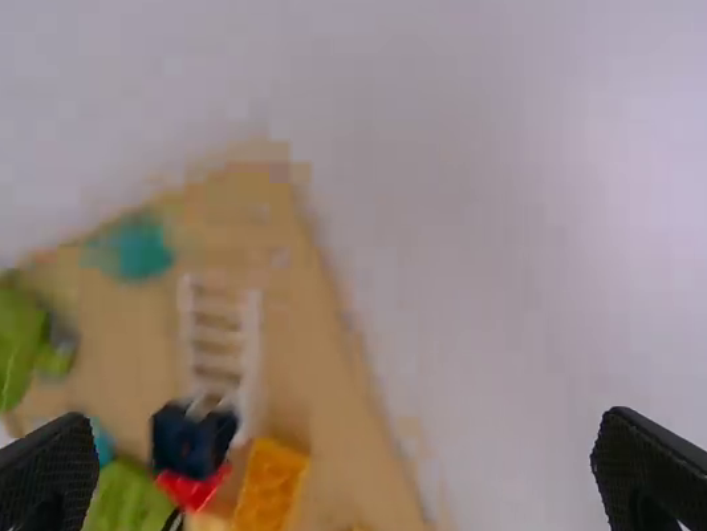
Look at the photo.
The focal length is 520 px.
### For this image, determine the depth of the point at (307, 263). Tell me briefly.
The estimated depth of the point at (307, 263) from the camera is 27.5 centimeters.

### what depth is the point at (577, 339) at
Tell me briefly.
In camera coordinates, the point at (577, 339) has a depth of 24.8 centimeters.

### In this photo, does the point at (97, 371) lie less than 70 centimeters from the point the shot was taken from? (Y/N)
Y

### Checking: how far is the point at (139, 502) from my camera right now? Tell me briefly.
From the viewpoint of this photo, the point at (139, 502) is 33.0 centimeters away.

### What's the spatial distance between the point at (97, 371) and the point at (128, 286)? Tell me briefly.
The real-world distance between the point at (97, 371) and the point at (128, 286) is approximately 6.9 centimeters.

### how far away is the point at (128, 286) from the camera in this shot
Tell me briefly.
The point at (128, 286) has a depth from the camera of 31.2 centimeters.

